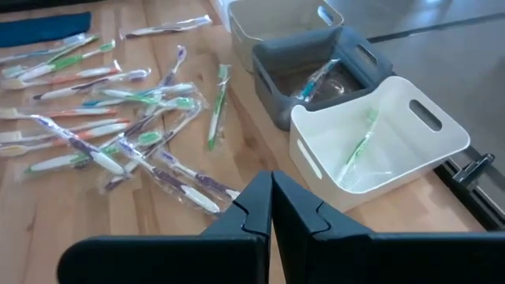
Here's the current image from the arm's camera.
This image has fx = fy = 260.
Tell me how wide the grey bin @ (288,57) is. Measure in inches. approximately 8.2 in
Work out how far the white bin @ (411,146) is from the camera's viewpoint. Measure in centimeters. approximately 38.8 cm
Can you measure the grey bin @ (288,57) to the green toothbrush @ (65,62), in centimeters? approximately 43.2 cm
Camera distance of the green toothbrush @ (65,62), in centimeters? approximately 49.8 cm
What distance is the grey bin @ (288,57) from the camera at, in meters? approximately 0.455 m
